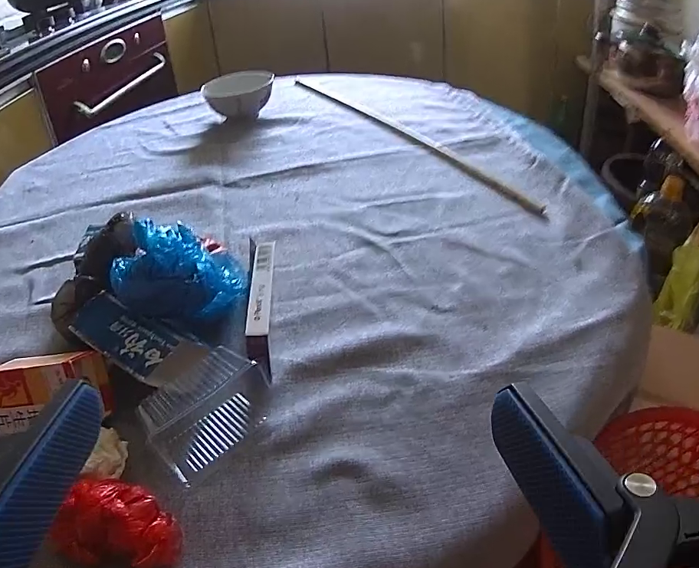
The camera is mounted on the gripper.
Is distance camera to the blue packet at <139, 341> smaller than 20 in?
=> yes
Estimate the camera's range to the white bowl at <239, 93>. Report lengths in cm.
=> Its depth is about 64.3 cm.
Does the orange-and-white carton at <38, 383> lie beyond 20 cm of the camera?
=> yes
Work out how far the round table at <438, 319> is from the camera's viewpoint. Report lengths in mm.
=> It's 363 mm away.
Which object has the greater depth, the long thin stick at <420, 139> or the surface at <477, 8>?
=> The surface at <477, 8> is further away.
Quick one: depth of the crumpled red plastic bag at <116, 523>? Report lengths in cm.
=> Around 20.9 cm.
